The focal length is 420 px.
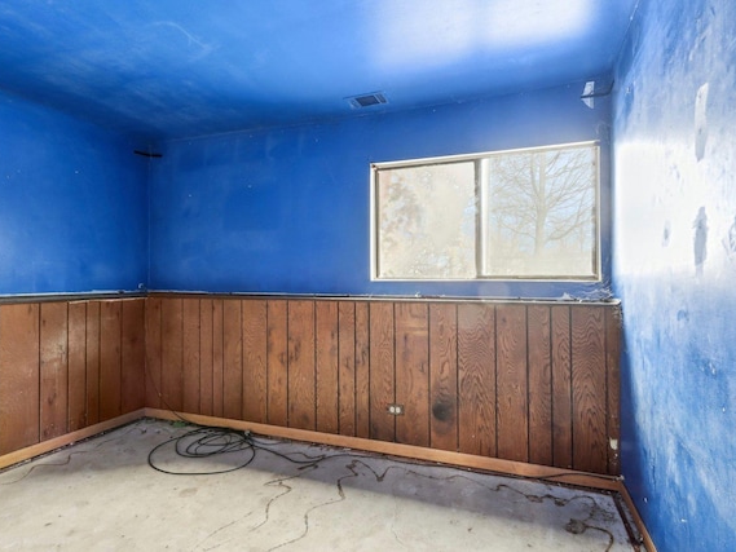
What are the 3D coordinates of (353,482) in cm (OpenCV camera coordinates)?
(-8, 119, 242)

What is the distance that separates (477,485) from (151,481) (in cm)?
188

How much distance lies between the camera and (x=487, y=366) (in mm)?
2576

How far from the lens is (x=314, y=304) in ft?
9.90

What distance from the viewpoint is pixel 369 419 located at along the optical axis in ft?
9.36

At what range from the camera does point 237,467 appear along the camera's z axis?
2617 mm

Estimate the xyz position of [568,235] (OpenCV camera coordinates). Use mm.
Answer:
(1261, -252, 2619)

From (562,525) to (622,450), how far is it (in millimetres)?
580

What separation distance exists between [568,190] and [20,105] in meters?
3.65

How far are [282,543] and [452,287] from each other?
68.4 inches

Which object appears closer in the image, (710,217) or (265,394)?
(710,217)

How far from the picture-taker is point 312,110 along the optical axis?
3022 millimetres

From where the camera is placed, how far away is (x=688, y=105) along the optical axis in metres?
1.28

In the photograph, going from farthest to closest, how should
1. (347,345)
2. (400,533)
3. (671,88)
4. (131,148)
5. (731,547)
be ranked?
1. (131,148)
2. (347,345)
3. (400,533)
4. (671,88)
5. (731,547)

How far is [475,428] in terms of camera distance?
2.59m

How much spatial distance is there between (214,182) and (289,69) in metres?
1.46

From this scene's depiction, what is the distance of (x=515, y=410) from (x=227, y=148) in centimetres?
297

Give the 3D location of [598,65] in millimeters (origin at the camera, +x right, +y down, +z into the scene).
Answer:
(1307, -1195, 2360)

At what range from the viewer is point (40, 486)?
2.39 meters

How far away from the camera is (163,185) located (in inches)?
147

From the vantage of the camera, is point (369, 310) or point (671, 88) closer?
point (671, 88)

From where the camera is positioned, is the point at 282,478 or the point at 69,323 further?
the point at 69,323

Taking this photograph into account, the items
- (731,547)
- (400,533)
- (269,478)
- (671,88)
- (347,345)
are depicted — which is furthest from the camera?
(347,345)
